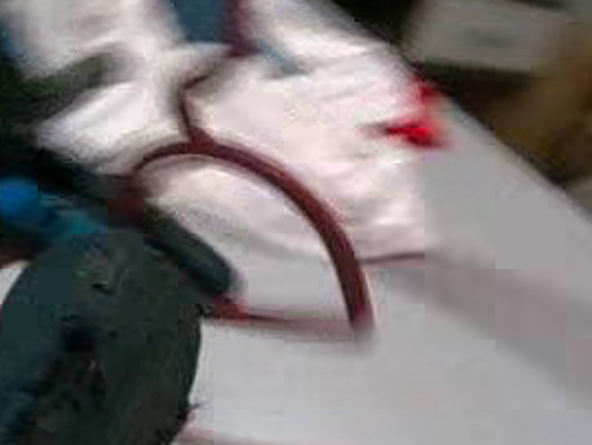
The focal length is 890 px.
* **the point at (x=344, y=58) range from camera (metres):** 0.94
* **range to the point at (x=406, y=210) (metres):** 0.70
* **the point at (x=3, y=408) depth (from camera) (metres):** 0.07
* **Euclidean distance the point at (x=538, y=192) to the point at (x=577, y=410) (metres):** 0.33
